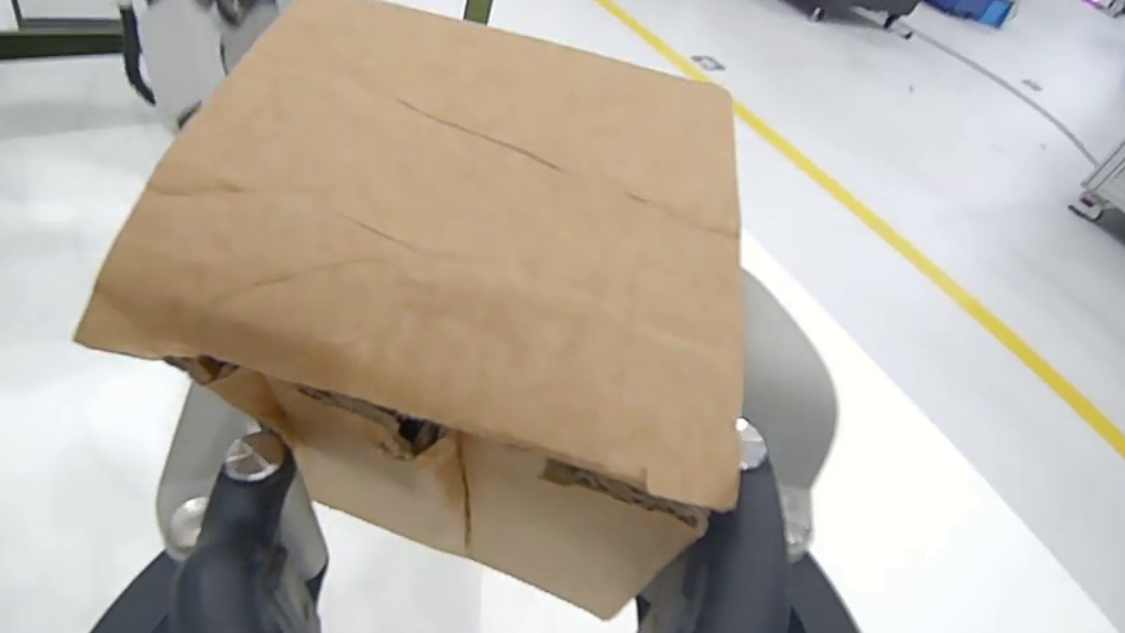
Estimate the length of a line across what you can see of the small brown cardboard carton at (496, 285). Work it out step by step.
Real span ≈ 8.3 cm
Edge pixels: (168, 153), (741, 384)
Apparent span = √((741 - 168)² + (384 - 153)²) = 618 px
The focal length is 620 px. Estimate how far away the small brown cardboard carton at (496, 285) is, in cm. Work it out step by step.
Depth = focal length · real span / apparent span = 620 · 8.3 / 618 = 8.3 cm
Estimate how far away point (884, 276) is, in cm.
168.1
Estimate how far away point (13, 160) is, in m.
0.404
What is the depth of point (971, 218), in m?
2.061
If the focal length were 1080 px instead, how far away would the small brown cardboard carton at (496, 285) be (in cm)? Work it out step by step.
Depth = focal length · real span / apparent span = 1080 · 8.3 / 618 = 14.5 cm
